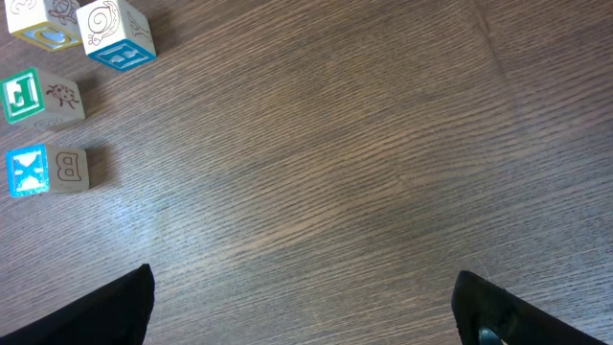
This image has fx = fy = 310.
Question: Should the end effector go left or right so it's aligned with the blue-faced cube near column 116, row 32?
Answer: left

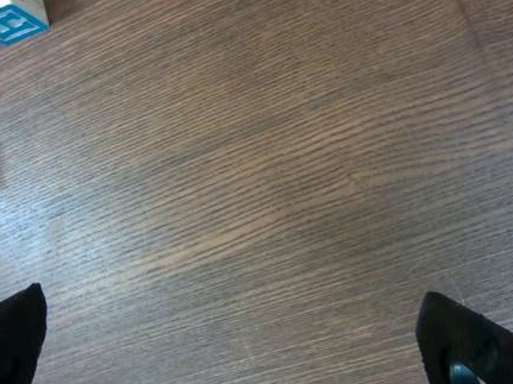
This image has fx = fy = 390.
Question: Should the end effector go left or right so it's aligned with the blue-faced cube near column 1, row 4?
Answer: left

